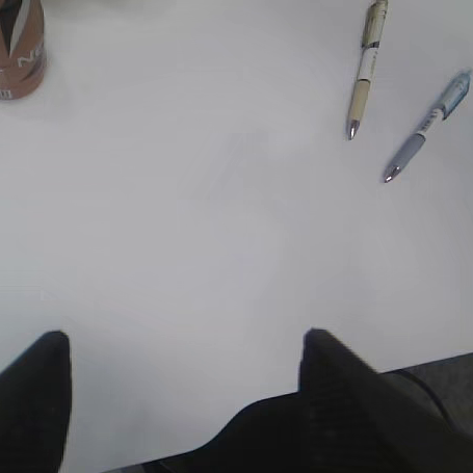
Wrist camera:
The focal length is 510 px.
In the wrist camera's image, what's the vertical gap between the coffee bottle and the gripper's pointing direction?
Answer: Nudge it 0.073m up.
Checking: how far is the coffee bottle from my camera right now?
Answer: 0.296m or so.
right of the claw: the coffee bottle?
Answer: No
